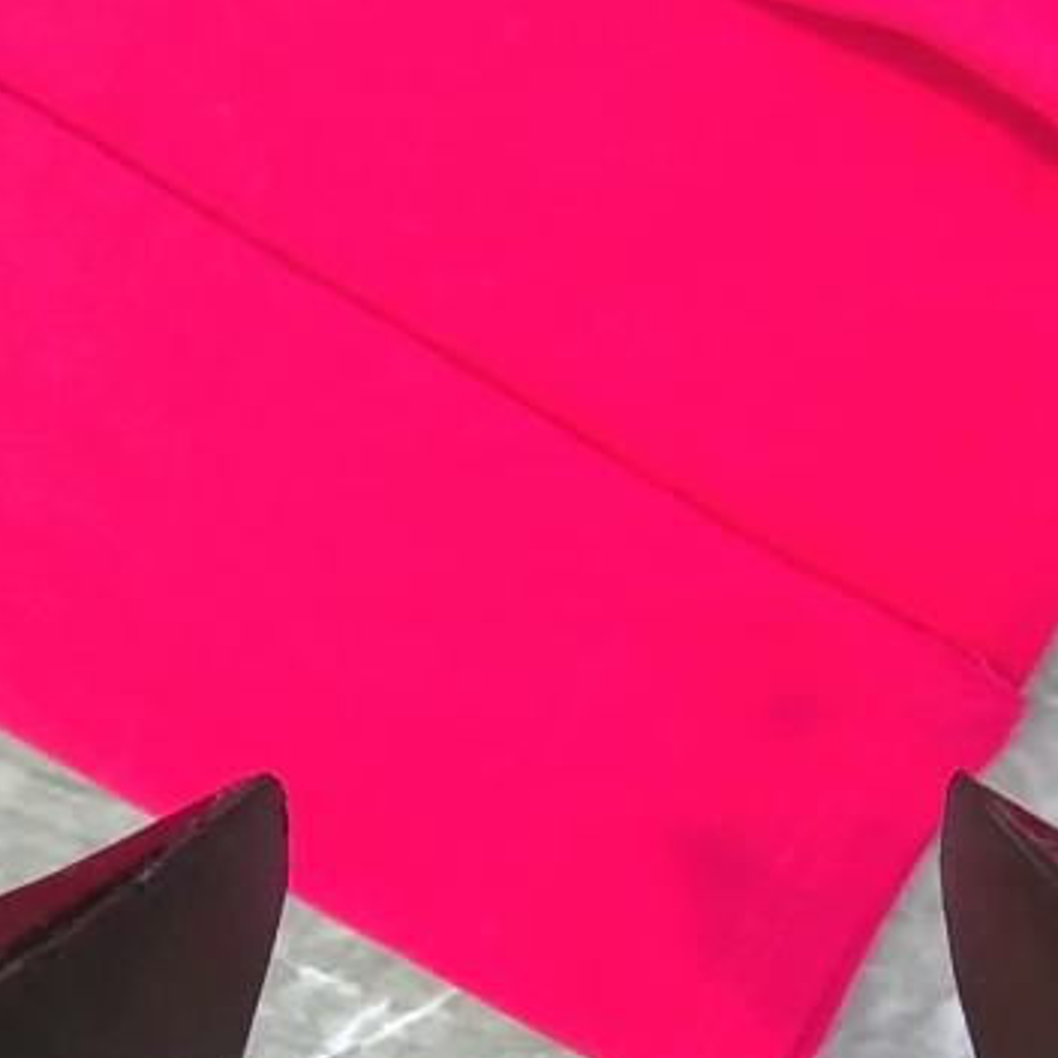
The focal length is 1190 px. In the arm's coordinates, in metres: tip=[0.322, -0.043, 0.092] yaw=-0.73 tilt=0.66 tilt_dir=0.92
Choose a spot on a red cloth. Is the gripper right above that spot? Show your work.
Red cloth: at (560, 407)
Going straight down, the gripper lands at: (651, 672)
Error right in the image: about -0.016 m
Error up in the image: about 0.049 m
Image right, in the arm's axes = (cos(yaw), sin(yaw)) = (cos(-0.73), sin(-0.73)) = (0.745, -0.667)
Image up, in the arm's axes = (-sin(yaw), cos(yaw)) = (0.667, 0.745)
Move = error right * image right + error up * image up = -0.016 * (0.745, -0.667) + 0.049 * (0.667, 0.745) = (0.021, 0.047) m
Goal = tip + move = (0.322, -0.043) + (0.021, 0.047) = (0.343, 0.004) m
Distance to move = sqrt(0.021^2 + 0.047^2) = 0.051 m
Lined up (within 0.02 m)? 0.051 >= 0.02, so no
